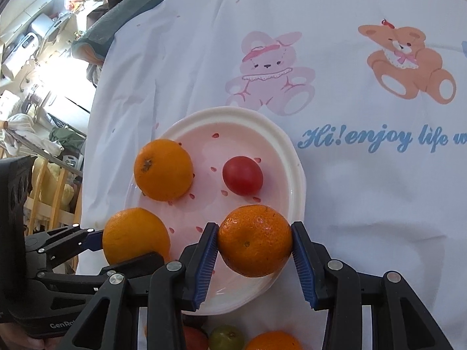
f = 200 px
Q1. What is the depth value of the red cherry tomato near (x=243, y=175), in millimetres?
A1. 164 mm.

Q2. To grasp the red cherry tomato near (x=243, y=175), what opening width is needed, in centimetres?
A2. 3.5 cm.

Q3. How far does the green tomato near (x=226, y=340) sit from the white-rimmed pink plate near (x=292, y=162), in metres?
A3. 0.152 m.

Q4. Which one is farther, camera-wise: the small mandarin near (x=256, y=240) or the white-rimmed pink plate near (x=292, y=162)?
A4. The white-rimmed pink plate.

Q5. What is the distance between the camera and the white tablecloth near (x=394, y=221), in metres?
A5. 0.115 m.

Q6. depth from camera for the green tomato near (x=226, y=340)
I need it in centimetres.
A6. 11.8 cm.

